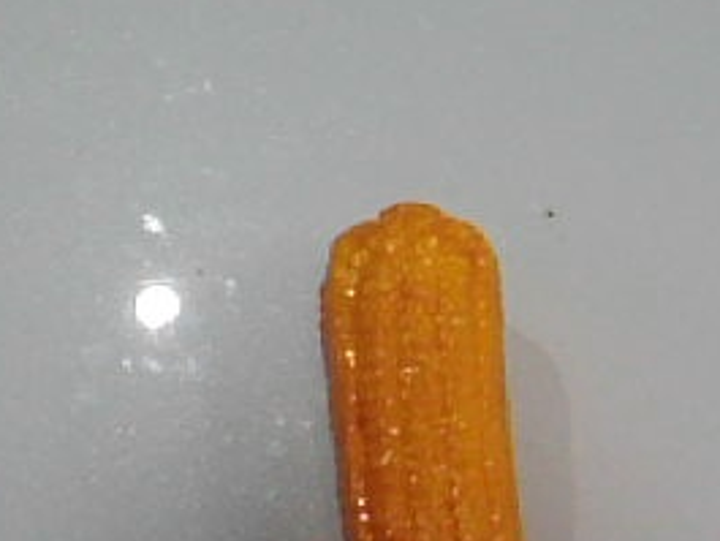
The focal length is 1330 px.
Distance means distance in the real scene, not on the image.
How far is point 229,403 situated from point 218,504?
1.11 inches

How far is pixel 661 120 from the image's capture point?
1.258ft

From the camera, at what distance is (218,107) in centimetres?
41.0

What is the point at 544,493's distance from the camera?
1.098 feet

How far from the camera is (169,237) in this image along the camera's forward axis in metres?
0.390

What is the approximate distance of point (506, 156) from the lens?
38.6 cm

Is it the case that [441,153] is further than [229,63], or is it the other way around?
[229,63]

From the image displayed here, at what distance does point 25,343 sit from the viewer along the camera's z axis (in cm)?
38.0

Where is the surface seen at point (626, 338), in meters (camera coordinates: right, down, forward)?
(0.071, 0.018, 0.352)

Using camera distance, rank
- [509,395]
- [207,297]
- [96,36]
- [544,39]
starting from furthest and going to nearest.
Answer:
[96,36] → [544,39] → [207,297] → [509,395]

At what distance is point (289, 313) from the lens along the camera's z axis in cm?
37.2

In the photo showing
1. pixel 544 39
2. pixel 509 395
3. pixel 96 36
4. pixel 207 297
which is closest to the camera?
pixel 509 395

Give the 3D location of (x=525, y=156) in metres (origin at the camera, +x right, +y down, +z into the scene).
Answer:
(0.048, -0.033, 0.385)

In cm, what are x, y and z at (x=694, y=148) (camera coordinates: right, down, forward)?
(9.5, -3.5, 37.7)

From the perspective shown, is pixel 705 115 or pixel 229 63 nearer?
pixel 705 115

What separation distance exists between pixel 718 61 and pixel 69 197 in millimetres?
194

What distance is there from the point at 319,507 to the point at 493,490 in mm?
60

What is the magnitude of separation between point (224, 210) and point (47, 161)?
0.190ft

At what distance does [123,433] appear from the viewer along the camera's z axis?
0.361m

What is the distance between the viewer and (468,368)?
1.018 ft

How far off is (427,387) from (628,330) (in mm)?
74

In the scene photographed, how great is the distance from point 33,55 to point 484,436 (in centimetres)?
20.7

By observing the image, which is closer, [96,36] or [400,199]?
[400,199]
